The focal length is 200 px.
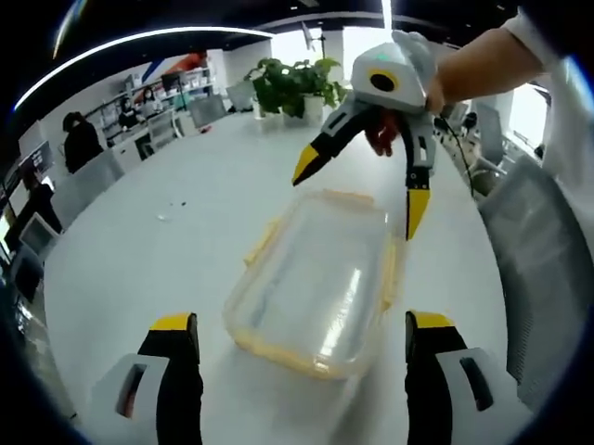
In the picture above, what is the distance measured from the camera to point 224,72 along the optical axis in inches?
164.46

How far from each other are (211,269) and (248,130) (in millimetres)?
644

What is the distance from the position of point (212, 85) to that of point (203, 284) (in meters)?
5.978

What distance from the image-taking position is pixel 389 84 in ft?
0.427

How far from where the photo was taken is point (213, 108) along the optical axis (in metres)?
2.299

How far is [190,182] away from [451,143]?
4164mm

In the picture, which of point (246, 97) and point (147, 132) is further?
point (147, 132)

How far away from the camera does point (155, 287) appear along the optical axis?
0.207 m

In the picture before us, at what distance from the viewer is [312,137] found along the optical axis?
56.8 centimetres

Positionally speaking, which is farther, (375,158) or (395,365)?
(375,158)

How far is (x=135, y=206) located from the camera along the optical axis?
1.197 ft

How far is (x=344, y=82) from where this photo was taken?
13.769 ft

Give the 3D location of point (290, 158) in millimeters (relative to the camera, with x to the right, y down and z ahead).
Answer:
(-29, -158, 461)

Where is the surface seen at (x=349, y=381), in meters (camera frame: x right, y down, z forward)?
(0.043, 0.144, 0.132)

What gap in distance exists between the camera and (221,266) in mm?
236

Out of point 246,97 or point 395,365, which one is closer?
point 395,365

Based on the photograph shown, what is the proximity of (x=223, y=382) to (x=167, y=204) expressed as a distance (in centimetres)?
36.3

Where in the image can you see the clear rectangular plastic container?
(320, 283)
